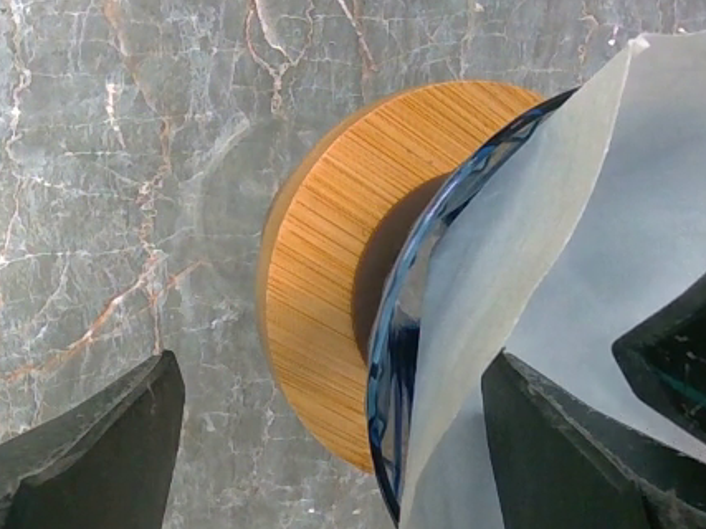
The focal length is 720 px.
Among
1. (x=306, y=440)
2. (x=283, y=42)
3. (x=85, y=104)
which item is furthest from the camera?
(x=306, y=440)

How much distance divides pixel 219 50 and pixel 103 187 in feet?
0.23

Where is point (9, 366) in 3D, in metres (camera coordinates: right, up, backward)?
(-0.135, -0.040, -0.275)

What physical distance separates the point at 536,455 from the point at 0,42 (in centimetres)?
23.7

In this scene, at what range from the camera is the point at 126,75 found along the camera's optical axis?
0.27 m

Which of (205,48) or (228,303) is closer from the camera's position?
(205,48)

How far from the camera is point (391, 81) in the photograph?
31.0 centimetres

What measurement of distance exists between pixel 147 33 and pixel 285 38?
0.177 ft

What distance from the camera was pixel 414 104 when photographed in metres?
0.17

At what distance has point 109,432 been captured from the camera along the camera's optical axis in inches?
3.93

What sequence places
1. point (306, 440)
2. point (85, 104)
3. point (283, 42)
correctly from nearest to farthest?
point (85, 104)
point (283, 42)
point (306, 440)

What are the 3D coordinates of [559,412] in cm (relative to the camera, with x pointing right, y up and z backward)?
(3.1, -2.2, -10.6)

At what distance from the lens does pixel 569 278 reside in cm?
14.8

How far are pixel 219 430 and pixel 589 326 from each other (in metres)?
0.20

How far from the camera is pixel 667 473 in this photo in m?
0.08

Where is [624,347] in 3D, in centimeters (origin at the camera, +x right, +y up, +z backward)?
(5.0, -1.6, -13.3)

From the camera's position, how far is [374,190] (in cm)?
16.7

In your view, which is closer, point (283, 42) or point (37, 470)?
point (37, 470)

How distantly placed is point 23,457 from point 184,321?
0.692ft

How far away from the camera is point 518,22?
1.075 feet

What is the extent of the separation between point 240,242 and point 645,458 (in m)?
0.23

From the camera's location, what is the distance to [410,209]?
0.561 feet
